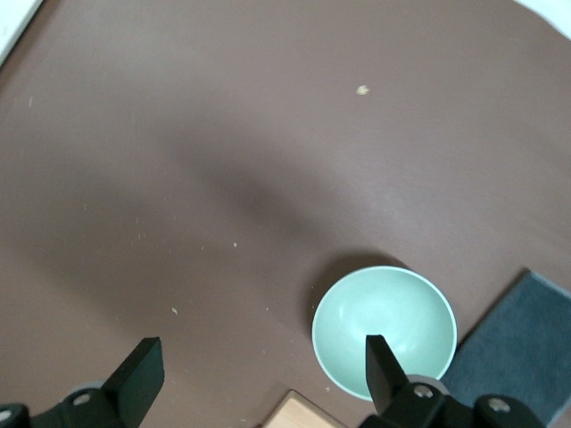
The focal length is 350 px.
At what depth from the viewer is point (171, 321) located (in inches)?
15.78

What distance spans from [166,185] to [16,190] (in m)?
0.188

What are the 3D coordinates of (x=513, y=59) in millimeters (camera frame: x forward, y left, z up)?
(334, -221, 153)

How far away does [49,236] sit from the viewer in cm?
40.7

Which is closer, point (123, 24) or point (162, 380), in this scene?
point (162, 380)

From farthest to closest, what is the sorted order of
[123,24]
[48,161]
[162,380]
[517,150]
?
[48,161] > [123,24] > [517,150] > [162,380]

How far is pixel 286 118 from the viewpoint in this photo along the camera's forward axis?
0.364 m

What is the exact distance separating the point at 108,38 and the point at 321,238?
12.66 inches

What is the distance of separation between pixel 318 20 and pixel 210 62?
122 mm

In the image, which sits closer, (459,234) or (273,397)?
(459,234)

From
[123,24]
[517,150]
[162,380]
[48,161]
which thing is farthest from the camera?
[48,161]

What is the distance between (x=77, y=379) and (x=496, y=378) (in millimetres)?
486

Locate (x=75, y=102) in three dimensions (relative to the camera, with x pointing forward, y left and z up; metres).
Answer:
(0.388, 0.241, 0.129)

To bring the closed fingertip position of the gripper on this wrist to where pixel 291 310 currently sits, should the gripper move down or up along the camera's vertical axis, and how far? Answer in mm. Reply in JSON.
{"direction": "down", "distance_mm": 47}

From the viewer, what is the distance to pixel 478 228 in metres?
0.354

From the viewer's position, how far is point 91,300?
16.11 inches

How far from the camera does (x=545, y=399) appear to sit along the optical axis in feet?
1.186

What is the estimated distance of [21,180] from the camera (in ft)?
1.327

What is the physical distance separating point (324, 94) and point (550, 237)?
0.273 meters

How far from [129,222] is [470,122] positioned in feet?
1.254

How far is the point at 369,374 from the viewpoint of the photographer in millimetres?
139

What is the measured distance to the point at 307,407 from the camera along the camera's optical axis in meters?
0.386

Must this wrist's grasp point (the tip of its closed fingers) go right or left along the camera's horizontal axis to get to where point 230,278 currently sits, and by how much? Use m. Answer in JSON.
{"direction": "left", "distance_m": 0.053}

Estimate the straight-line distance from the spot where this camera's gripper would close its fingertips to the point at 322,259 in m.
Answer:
0.217

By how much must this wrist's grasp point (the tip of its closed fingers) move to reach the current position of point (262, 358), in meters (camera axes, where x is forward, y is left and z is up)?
(0.230, 0.017, -0.105)

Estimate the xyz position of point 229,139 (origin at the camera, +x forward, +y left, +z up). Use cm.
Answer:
(37.3, 6.2, 8.2)

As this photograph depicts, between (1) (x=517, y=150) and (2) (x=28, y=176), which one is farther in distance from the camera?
(2) (x=28, y=176)
